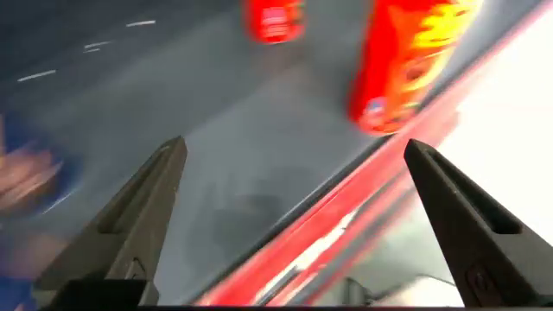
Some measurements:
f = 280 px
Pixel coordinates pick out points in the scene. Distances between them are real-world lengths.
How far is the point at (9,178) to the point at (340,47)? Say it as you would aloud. Thirty-six centimetres.
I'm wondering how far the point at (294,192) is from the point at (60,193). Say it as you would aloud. Twenty-three centimetres.
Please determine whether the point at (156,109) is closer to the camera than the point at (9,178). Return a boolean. False
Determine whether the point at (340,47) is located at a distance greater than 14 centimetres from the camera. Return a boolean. True
